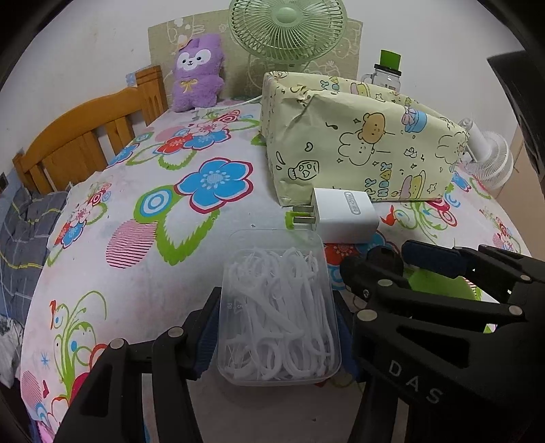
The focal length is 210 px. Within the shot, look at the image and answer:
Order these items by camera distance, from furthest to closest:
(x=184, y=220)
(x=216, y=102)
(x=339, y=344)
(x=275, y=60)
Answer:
1. (x=216, y=102)
2. (x=275, y=60)
3. (x=184, y=220)
4. (x=339, y=344)

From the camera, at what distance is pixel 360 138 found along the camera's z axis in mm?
125

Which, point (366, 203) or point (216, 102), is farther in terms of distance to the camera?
point (216, 102)

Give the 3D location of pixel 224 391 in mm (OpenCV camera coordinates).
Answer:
(-27, 82, 89)

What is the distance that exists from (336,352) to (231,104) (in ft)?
1.708

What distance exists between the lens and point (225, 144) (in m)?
0.264

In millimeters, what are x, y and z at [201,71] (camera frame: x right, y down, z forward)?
(-170, -386, 349)

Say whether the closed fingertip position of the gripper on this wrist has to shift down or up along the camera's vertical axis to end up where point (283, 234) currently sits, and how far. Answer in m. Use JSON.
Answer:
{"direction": "up", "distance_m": 0.037}

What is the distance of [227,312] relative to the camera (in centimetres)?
10.4

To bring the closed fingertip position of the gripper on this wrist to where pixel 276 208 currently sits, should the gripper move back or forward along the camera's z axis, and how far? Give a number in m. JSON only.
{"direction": "forward", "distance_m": 0.048}

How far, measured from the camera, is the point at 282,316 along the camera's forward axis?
0.101 metres

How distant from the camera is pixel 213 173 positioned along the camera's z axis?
0.215m

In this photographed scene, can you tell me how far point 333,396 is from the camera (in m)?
0.086

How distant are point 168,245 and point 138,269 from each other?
3.2cm

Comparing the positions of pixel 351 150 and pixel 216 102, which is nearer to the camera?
pixel 351 150

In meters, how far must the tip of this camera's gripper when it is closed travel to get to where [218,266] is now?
0.043

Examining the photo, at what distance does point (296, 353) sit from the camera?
0.090 m

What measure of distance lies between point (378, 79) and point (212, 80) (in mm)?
400

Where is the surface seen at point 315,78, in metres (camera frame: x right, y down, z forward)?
(0.051, -0.200, 0.204)

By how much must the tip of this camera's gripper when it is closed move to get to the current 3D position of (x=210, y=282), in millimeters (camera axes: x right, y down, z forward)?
(-42, -5, 2)

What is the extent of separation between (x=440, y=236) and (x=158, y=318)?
24.9cm

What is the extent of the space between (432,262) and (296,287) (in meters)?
0.098

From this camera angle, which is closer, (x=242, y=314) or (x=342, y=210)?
(x=242, y=314)

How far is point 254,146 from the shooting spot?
25.7 cm

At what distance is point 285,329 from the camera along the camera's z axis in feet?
0.318

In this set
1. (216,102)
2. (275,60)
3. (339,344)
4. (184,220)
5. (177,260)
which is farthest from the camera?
(216,102)
